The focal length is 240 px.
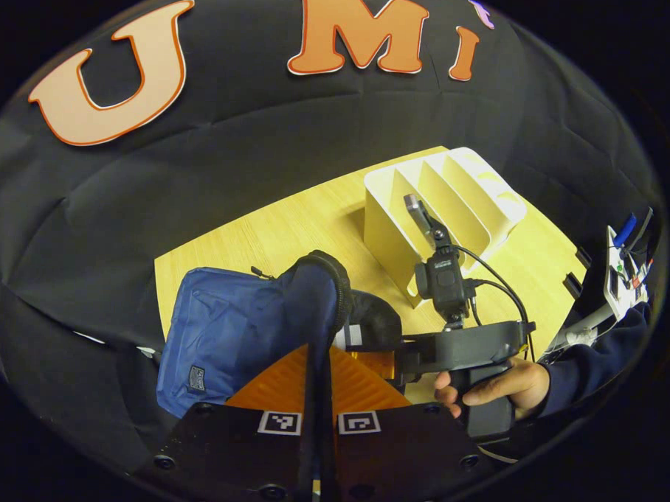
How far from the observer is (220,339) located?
32.4 cm

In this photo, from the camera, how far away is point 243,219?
60.4cm

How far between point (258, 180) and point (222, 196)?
99mm

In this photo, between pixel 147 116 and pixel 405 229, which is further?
pixel 405 229

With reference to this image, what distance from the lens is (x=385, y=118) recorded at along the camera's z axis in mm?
528

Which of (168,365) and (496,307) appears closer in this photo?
(168,365)

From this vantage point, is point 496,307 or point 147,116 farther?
point 496,307

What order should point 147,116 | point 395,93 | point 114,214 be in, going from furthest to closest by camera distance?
point 395,93 > point 114,214 > point 147,116

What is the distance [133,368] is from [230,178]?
66.4 cm

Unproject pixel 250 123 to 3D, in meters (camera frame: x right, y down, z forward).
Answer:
(-0.155, -0.281, 0.367)

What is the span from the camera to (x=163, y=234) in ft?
1.594

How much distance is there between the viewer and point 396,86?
1.410ft

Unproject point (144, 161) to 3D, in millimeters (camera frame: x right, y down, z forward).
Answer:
(-354, -197, 301)

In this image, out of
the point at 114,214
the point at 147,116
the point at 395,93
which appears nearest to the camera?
the point at 147,116

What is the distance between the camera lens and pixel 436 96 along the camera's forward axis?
1.690 feet

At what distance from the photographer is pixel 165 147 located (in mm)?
308

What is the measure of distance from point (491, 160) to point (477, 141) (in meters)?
0.203

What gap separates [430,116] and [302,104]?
0.459 meters

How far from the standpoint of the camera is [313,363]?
11.5 cm

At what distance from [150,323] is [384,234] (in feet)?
2.406

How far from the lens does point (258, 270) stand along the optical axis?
1.653 ft

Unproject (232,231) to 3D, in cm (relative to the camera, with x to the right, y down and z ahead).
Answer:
(-27.4, -5.9, 58.2)

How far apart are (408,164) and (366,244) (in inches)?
8.90
